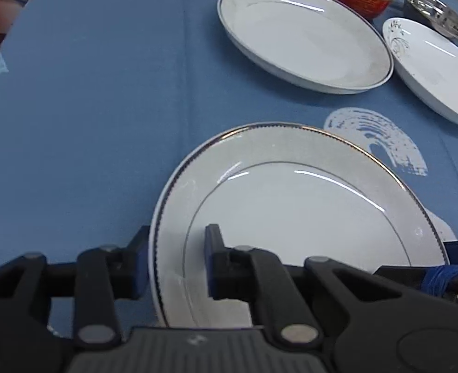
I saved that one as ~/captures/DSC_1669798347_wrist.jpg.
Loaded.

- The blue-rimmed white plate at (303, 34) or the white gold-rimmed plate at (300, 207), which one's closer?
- The white gold-rimmed plate
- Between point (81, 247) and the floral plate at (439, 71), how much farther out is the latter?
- Approximately 189 mm
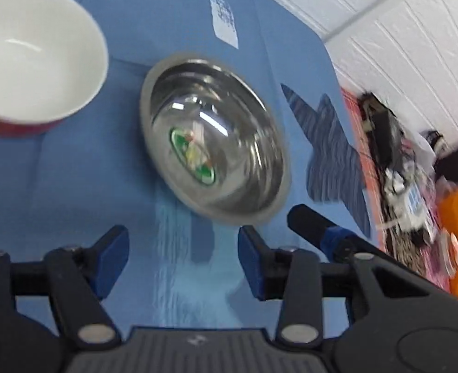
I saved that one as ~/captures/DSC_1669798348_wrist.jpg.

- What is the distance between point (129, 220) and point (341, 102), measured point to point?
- Approximately 459 mm
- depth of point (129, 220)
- Approximately 235 mm
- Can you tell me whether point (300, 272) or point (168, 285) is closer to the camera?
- Point (300, 272)
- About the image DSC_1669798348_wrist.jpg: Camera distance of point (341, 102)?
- Approximately 570 mm
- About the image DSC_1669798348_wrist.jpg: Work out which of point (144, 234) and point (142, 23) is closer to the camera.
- Point (144, 234)
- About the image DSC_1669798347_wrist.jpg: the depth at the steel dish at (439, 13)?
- Approximately 428 mm
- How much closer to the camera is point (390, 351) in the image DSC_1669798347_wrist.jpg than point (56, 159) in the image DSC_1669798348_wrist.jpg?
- 156 mm
